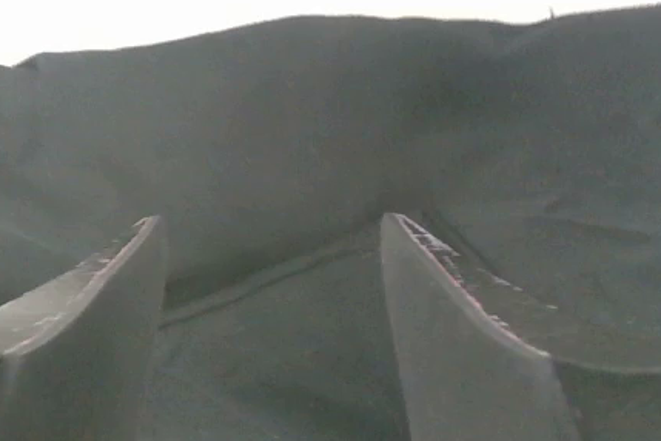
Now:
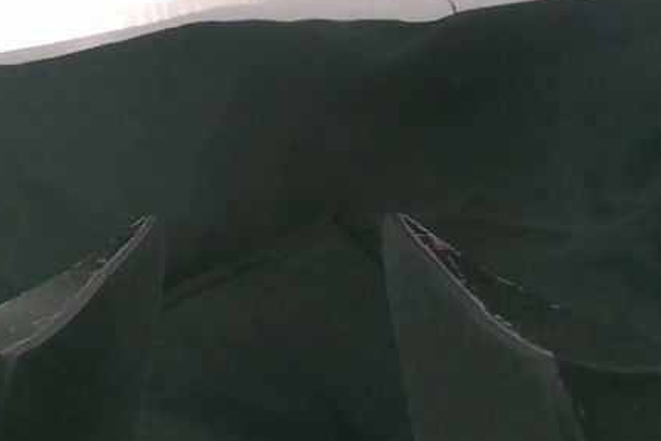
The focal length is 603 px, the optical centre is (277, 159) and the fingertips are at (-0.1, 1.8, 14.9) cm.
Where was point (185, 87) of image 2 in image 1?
[282, 78]
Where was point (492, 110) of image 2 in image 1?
[586, 113]
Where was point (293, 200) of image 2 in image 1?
[380, 194]
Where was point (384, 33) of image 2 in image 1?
[485, 32]
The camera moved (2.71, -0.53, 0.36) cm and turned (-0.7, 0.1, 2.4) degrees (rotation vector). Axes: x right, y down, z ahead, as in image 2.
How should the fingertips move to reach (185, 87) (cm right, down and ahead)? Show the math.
In image 1: (282, 78)
Lens distortion: small
Without the rotation = (282, 78) rotated by (0.7, -0.1, -2.4) degrees = (277, 70)
Shift in x = 277 - 185 = 92 px
Pixels from centre = 277 - 277 = 0 px
Depth = (focal length × move right - pixels from centre × move ahead) / shift = (603 × 2.71 - 0 × 0.36) / 92 = (1634.13 - 0) / 92 = 1634.13 / 92 = 17.8 cm
Right of the camera = (x - centre x) × depth / focal length = (185 - 277) × 17.8 / 603 = -2.7 cm
Down from the camera = (y - centre y) × depth / focal length = (87 - 159) × 17.8 / 603 = -2.1 cm
From the fingertips = (right, down, depth) - fingertips = (-2.7, -2.1, 17.8) - (-0.1, 1.8, 14.9) = (-2.6, -3.9, 2.9) cm
If I closed now, would that point be between the fingertips? no
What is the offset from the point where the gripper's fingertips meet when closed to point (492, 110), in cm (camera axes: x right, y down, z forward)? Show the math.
In image 1: (586, 113)
Lens distortion: small
Without the rotation = (586, 113) rotated by (0.7, -0.1, -2.4) degrees = (583, 93)
Shift in x = 583 - 492 = 91 px
Pixels from centre = 583 - 277 = 306 px
Depth = (focal length × move right - pixels from centre × move ahead) / shift = (603 × 2.71 - 306 × 0.36) / 91 = (1634.13 - 110.16) / 91 = 1523.97 / 91 = 16.7 cm
Right of the camera = (x - centre x) × depth / focal length = (492 - 277) × 16.7 / 603 = 6.0 cm
Down from the camera = (y - centre y) × depth / focal length = (110 - 159) × 16.7 / 603 = -1.4 cm
From the fingertips = (right, down, depth) - fingertips = (6.0, -1.4, 16.7) - (-0.1, 1.8, 14.9) = (6.1, -3.2, 1.8) cm
If I closed now, would that point be between the fingertips? no
